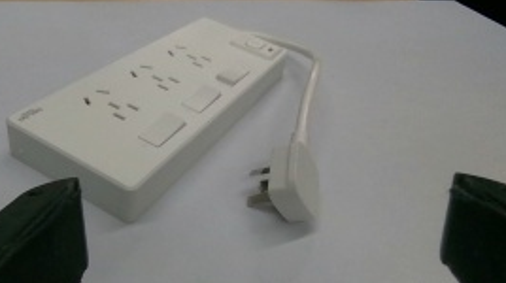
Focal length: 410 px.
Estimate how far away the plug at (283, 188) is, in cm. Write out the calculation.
True size ≈ 3.7 cm
Edges: (283, 148), (283, 216)
Size in pixels = 216 − 148 = 68 px
Distance from the camera = focal length × true size / size in pixels = 410 × 3.7 / 68 = 22.3 cm
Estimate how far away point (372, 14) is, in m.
0.541
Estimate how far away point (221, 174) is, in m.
0.253
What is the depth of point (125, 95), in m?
0.254
